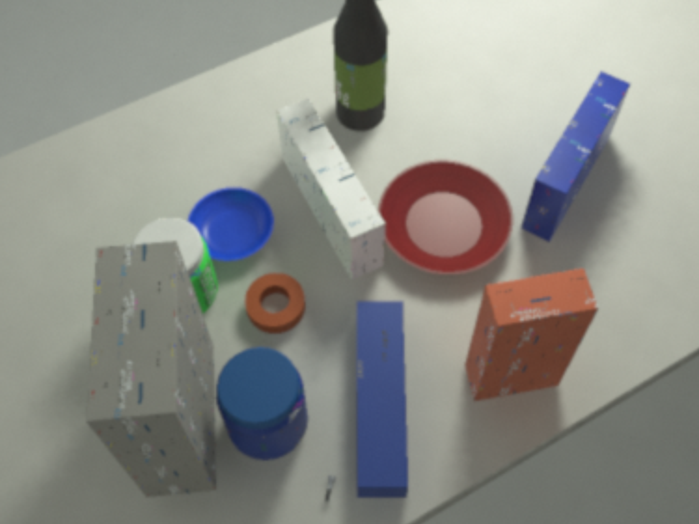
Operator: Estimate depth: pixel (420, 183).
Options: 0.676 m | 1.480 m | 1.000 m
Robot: 1.000 m
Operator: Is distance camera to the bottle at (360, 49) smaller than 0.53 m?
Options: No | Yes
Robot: No
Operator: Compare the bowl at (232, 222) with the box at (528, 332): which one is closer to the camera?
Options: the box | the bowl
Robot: the box
